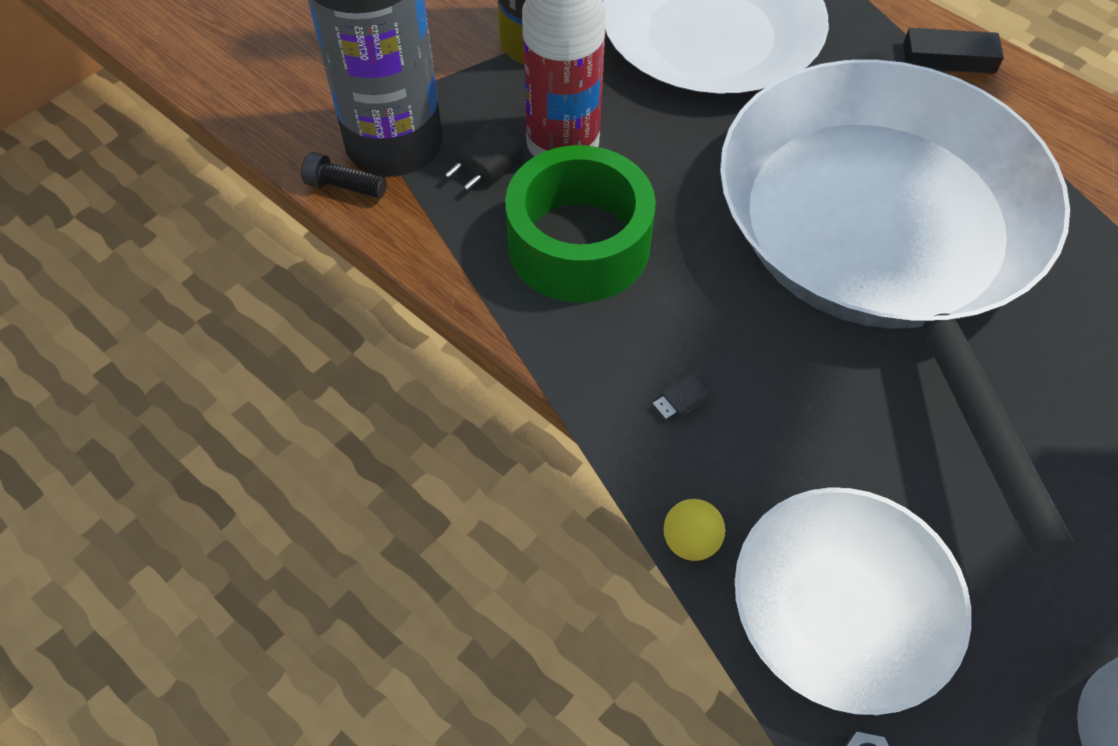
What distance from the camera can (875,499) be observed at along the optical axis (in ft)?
1.97

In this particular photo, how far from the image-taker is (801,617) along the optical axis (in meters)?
0.59

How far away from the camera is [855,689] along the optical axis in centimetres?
55.8

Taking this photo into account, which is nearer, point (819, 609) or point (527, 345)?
point (819, 609)

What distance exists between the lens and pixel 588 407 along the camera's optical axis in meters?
0.66

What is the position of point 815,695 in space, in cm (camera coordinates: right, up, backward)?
(13.7, -17.2, -54.1)

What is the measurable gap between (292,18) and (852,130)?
1.554ft

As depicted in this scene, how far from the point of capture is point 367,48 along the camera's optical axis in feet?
2.17

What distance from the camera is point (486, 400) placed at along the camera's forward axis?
61.83 inches

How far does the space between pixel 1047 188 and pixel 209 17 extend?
0.68 meters

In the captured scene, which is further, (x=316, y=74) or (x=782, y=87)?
(x=316, y=74)

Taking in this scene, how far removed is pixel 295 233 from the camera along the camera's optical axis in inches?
68.54

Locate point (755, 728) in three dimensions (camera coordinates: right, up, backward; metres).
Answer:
(0.255, -0.462, -1.317)

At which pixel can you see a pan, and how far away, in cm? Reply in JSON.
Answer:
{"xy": [907, 224], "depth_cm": 73.8}

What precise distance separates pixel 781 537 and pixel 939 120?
373 millimetres

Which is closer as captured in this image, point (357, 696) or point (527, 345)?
point (527, 345)

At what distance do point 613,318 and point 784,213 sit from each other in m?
0.16

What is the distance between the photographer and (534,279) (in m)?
0.70
